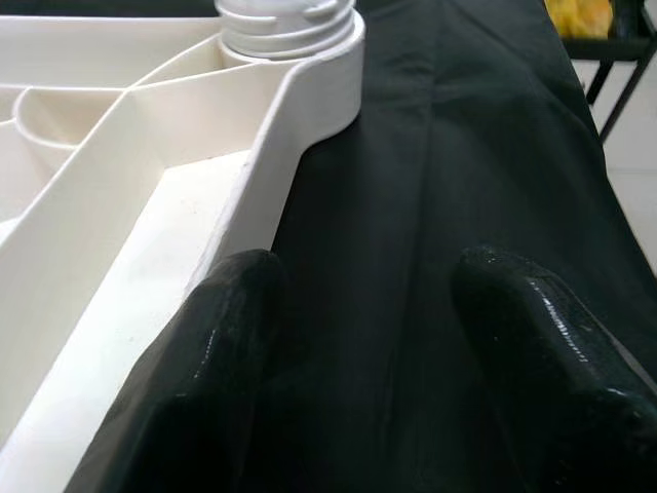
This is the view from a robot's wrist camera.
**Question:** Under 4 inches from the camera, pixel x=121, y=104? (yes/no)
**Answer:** No.

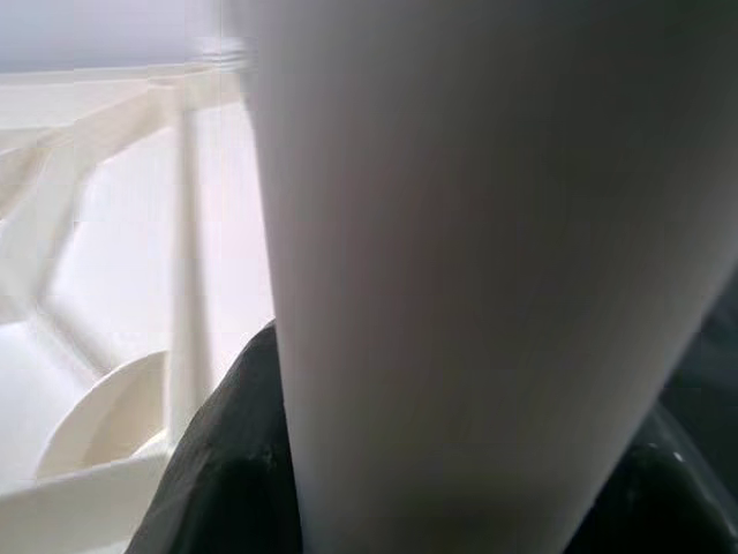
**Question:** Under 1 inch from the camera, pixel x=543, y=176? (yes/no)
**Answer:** No.

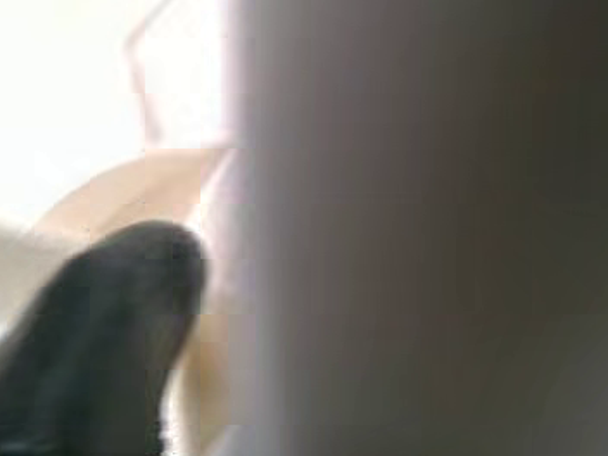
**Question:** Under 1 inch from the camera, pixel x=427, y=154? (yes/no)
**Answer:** No.

